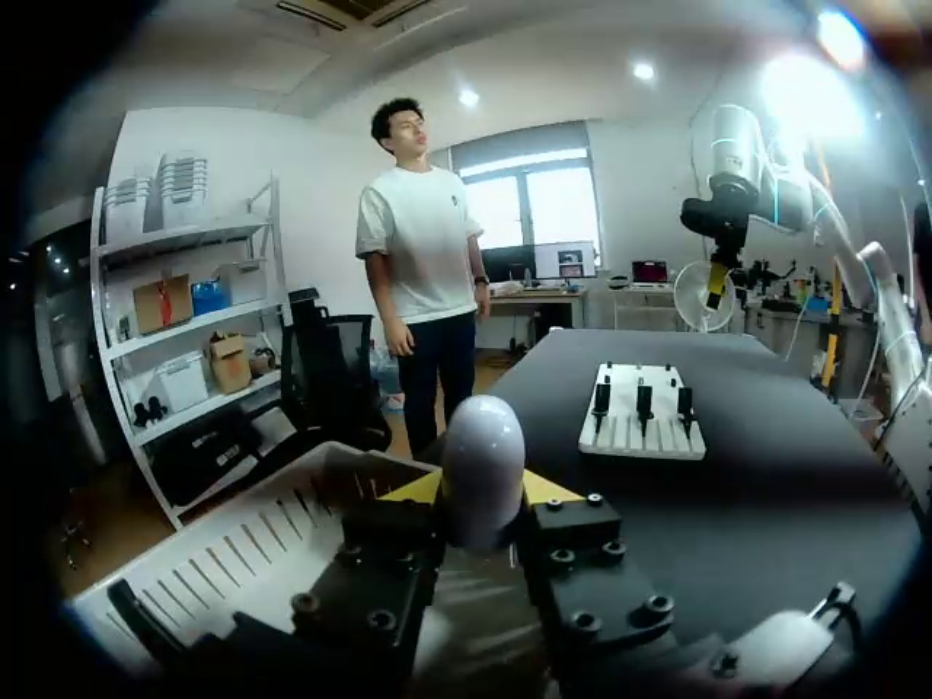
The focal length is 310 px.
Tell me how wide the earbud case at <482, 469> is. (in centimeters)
Somewhere near 2.4 centimeters.
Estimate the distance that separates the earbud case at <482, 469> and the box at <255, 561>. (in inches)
Somewhere around 9.7 inches.
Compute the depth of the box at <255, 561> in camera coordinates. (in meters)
Approximately 0.159 meters.
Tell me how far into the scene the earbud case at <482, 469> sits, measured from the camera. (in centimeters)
Somewhere near 8.1 centimeters.
